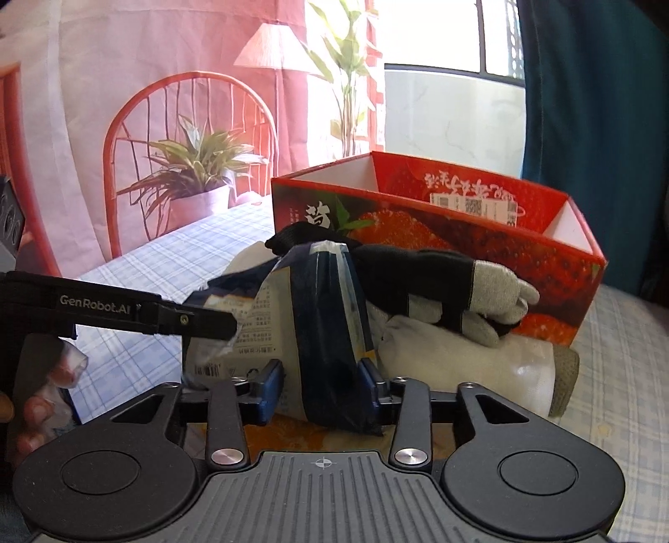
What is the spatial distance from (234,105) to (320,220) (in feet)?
1.49

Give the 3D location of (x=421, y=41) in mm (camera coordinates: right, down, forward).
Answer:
(669, -1647, 1476)

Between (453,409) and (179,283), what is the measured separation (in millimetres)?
379

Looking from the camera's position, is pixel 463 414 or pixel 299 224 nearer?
pixel 463 414

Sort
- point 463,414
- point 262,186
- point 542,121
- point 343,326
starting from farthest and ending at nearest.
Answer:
point 262,186 > point 542,121 > point 343,326 > point 463,414

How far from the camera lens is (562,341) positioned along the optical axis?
0.19m

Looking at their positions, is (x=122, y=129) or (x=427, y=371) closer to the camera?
(x=427, y=371)

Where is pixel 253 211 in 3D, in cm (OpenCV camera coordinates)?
(-13.2, -16.3, 60.3)

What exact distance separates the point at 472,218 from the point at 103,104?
552 mm

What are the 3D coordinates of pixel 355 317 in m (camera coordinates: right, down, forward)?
(0.016, 0.011, 0.139)

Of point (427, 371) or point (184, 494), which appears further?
point (427, 371)

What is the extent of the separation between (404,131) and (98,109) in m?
1.84

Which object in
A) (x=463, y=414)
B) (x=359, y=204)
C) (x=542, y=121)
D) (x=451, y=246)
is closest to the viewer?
(x=463, y=414)

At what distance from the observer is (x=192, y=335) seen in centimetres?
17.0

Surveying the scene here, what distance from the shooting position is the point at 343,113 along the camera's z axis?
2.644ft

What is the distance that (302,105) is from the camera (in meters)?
0.69

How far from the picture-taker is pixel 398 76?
1580mm

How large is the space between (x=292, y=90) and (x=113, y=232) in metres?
0.52

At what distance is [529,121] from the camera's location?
35.4cm

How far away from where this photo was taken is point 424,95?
1.59 meters

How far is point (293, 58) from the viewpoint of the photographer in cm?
59.8

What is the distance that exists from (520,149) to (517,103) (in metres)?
0.31

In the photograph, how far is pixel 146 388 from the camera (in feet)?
0.78
